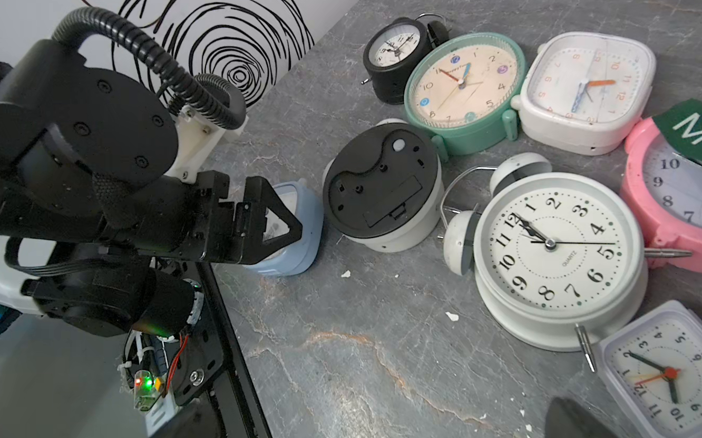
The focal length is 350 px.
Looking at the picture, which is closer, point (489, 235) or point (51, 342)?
point (489, 235)

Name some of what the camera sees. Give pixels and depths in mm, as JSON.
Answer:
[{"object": "blue alarm clock", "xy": [309, 237], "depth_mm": 364}]

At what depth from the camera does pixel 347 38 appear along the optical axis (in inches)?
21.88

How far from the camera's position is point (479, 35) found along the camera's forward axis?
14.31 inches

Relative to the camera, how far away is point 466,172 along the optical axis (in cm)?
34.0

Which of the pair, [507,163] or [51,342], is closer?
[507,163]

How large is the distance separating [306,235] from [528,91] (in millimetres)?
241

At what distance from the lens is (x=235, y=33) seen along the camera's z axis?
60.0cm

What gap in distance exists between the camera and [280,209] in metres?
0.317

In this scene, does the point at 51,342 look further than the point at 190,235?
Yes

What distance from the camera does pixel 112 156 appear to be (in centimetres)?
18.5

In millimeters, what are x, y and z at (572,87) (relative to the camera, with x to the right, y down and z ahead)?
(187, -103, 281)

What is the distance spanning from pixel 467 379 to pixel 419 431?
0.169ft

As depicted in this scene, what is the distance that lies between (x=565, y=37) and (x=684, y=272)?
204 mm

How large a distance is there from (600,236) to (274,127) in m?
0.450

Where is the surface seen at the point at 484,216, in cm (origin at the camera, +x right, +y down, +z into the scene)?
(10.1, -0.2, 25.6)

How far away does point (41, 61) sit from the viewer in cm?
17.0

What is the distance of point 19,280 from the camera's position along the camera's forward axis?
1.033 feet
